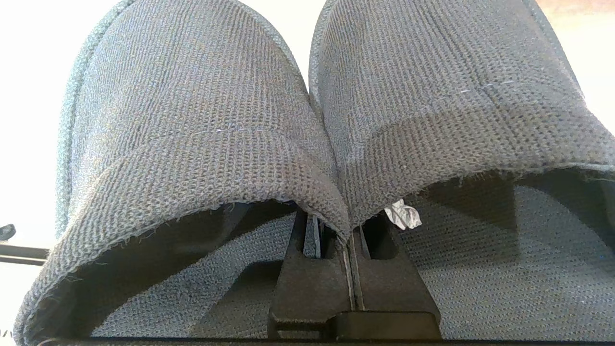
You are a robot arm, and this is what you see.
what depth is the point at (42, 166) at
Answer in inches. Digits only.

22.3

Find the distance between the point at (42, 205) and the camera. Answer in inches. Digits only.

22.0

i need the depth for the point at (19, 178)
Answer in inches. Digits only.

22.2

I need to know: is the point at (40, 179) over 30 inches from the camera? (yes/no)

no

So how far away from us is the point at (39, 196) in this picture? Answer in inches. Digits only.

22.1

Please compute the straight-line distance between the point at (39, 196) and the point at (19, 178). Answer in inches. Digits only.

2.0

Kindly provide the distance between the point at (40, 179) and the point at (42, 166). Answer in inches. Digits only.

0.9

